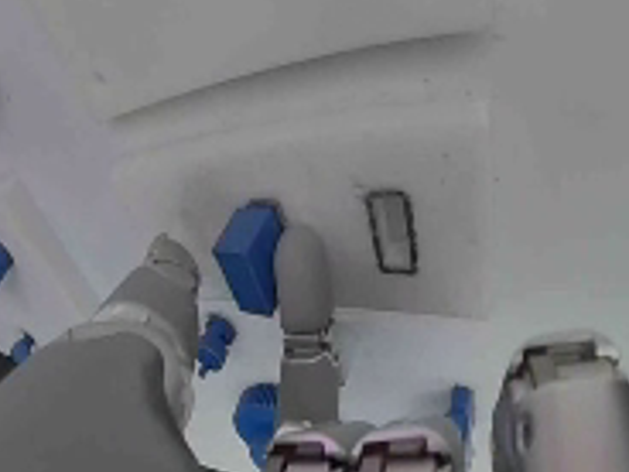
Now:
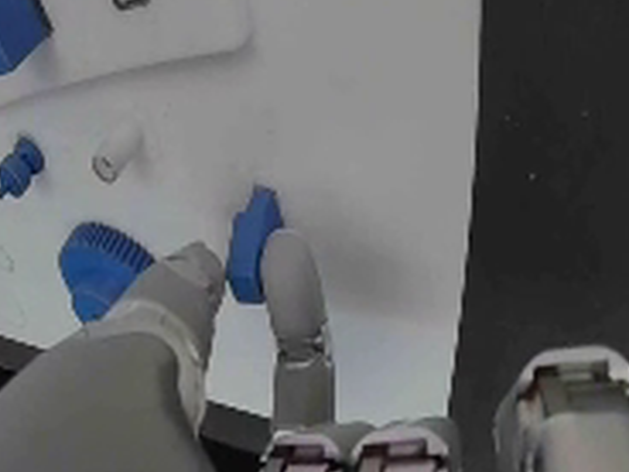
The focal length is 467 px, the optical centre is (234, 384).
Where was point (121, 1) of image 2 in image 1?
[386, 267]
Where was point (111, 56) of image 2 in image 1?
[360, 299]
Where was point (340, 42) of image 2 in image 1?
[558, 316]
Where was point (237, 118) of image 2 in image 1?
[456, 346]
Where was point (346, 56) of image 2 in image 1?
[561, 324]
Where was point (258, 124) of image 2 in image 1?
[473, 353]
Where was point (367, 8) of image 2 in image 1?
[585, 300]
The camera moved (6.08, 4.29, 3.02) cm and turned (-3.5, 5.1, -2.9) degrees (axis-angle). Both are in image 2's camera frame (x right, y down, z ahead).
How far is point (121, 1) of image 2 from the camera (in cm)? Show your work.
Match in image 1: (386, 267)
Lens distortion: too large to triangulate
Estimated depth ≈ 9.7 cm
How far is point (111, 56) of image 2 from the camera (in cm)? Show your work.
Match in image 1: (360, 299)
Lens distortion: too large to triangulate
Estimated depth ≈ 11.1 cm
